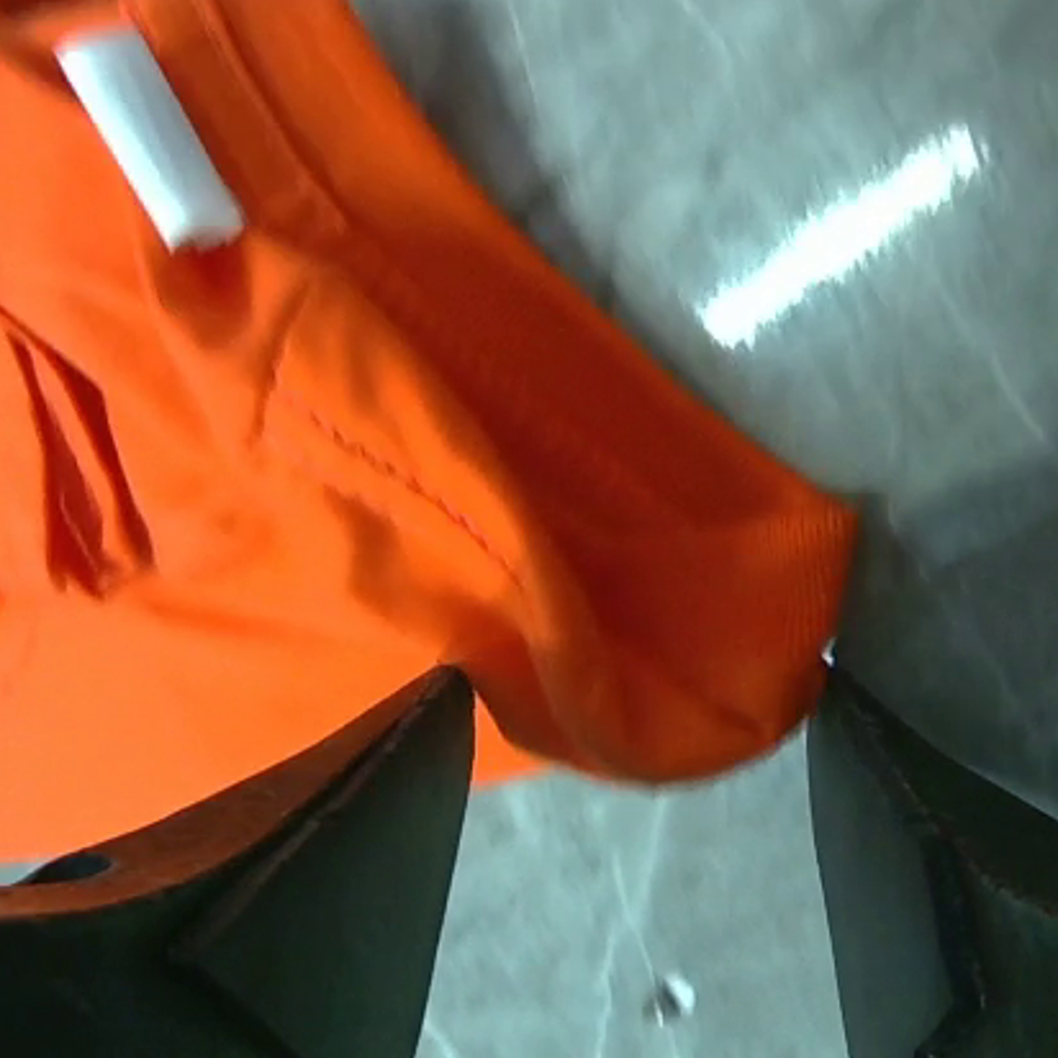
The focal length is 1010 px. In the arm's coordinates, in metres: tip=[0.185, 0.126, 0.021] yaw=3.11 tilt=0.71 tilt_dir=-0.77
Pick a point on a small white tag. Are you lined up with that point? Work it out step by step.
Small white tag: pixel (114, 73)
Spot straight below the gripper: (637, 695)
Offset right in the image ≈ -0.060 m
Offset up in the image ≈ 0.084 m
Image right, in the arm's axes = (cos(yaw), sin(yaw)) = (cos(3.11), sin(3.11)) = (-1.000, 0.032)
Image up, in the arm's axes = (-sin(yaw), cos(yaw)) = (-0.032, -1.000)
Move = offset right × image right + offset up × image up = -0.060 × (-1.000, 0.032) + 0.084 × (-0.032, -1.000) = (0.057, -0.086) m
Goal = tip + move = (0.185, 0.126) + (0.057, -0.086) = (0.242, 0.040) m
Length of the move = √(0.057² + (-0.086)²) = 0.103 m
Lined up (within 0.02 m)? 0.103 ≥ 0.02, so no
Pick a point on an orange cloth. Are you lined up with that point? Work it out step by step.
Orange cloth: pixel (170, 504)
Spot straight below the gripper: (637, 695)
Offset right in the image ≈ -0.098 m
Offset up in the image ≈ 0.014 m
Image right, in the arm's axes = (cos(yaw), sin(yaw)) = (cos(3.11), sin(3.11)) = (-1.000, 0.032)
Image up, in the arm's axes = (-sin(yaw), cos(yaw)) = (-0.032, -1.000)
Move = offset right × image right + offset up × image up = -0.098 × (-1.000, 0.032) + 0.014 × (-0.032, -1.000) = (0.098, -0.017) m
Goal = tip + move = (0.185, 0.126) + (0.098, -0.017) = (0.283, 0.109) m
Length of the move = √(0.098² + (-0.017)²) = 0.099 m
Lined up (within 0.02 m)? 0.099 ≥ 0.02, so no
